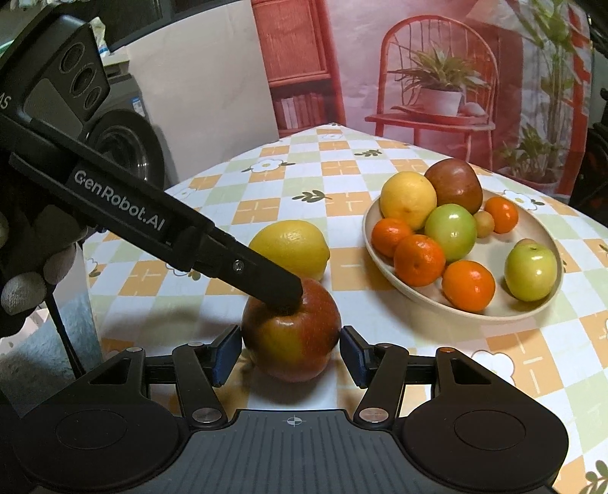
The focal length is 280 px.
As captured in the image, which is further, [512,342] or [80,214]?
[512,342]

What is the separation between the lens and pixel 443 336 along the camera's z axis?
0.566ft

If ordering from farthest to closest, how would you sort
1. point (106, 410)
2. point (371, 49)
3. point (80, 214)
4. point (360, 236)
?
point (371, 49) → point (360, 236) → point (80, 214) → point (106, 410)

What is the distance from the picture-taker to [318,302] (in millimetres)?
135

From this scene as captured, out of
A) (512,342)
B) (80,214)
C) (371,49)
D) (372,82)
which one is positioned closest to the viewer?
(80,214)

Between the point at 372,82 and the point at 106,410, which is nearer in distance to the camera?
the point at 106,410

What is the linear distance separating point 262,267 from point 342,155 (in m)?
0.37

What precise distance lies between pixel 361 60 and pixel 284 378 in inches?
32.99

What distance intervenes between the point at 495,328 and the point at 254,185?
0.34 meters

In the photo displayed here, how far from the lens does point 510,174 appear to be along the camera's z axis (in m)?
0.77

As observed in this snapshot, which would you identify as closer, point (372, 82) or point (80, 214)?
point (80, 214)

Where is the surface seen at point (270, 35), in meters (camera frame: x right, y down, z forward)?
(-0.060, -0.652, 0.607)

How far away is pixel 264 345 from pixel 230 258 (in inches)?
1.71

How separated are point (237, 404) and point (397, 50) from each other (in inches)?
35.03

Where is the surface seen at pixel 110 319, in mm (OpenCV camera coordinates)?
(-177, 52, 234)

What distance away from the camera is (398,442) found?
4.7cm

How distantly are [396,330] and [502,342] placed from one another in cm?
8.4

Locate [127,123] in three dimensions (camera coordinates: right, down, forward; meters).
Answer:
(-0.669, -0.580, 0.905)

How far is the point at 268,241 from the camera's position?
20.3 centimetres

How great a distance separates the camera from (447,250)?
0.20m

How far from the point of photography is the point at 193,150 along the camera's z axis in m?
1.18

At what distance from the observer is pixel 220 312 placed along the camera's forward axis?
0.734 ft

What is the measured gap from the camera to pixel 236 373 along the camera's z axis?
17.8 centimetres
